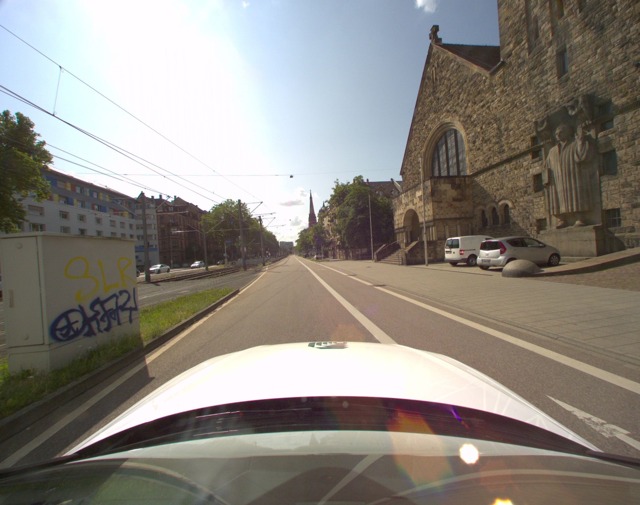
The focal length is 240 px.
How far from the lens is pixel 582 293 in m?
6.29

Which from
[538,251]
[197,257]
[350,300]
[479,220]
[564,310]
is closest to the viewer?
[564,310]

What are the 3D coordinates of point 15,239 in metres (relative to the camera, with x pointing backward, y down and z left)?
(-3.02, -0.14, 3.91)

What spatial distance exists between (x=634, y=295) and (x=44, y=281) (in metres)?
11.2

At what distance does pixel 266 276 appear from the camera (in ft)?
55.4

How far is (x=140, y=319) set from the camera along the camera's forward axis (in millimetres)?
4636

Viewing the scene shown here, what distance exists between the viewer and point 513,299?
20.7ft

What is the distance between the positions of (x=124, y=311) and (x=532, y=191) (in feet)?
65.9

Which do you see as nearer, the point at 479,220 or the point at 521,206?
the point at 521,206

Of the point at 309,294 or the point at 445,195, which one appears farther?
the point at 445,195

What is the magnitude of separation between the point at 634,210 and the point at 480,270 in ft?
21.3

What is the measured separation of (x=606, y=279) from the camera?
24.7ft

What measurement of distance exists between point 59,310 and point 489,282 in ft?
36.7

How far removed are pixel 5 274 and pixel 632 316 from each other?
990cm

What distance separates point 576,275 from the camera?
842 centimetres

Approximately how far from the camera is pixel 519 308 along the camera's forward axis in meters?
5.56

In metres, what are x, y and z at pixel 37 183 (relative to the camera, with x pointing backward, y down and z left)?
(-24.76, -6.91, 29.72)

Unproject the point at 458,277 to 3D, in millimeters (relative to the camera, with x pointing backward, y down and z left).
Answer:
(-10723, 1162, -6021)

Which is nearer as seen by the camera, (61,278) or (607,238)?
(61,278)

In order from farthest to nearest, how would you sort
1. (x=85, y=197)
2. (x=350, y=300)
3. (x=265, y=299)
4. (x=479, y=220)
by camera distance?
1. (x=85, y=197)
2. (x=479, y=220)
3. (x=265, y=299)
4. (x=350, y=300)

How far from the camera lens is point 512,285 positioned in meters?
7.99

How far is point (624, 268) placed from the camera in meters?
8.45

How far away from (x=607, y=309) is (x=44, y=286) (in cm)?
966
